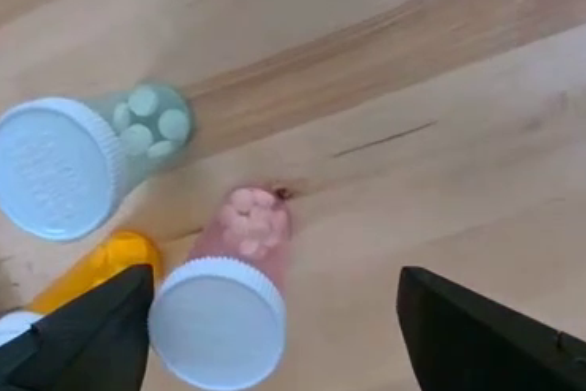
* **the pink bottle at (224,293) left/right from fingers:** 1.3 cm left
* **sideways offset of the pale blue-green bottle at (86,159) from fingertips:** 3.6 cm left
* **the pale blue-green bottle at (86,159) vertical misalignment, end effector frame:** 3.2 cm up
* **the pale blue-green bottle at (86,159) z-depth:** 8.7 cm
